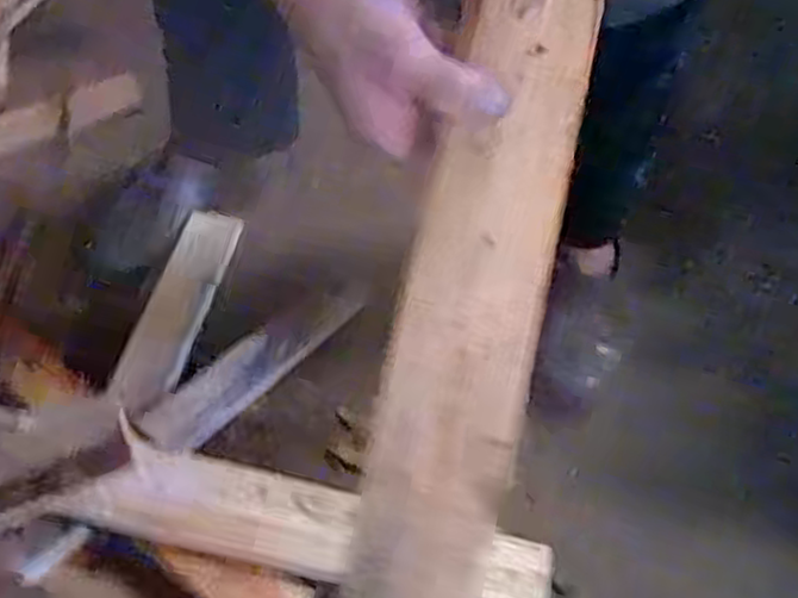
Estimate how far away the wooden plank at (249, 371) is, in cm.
73.3
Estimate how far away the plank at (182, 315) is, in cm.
77.3
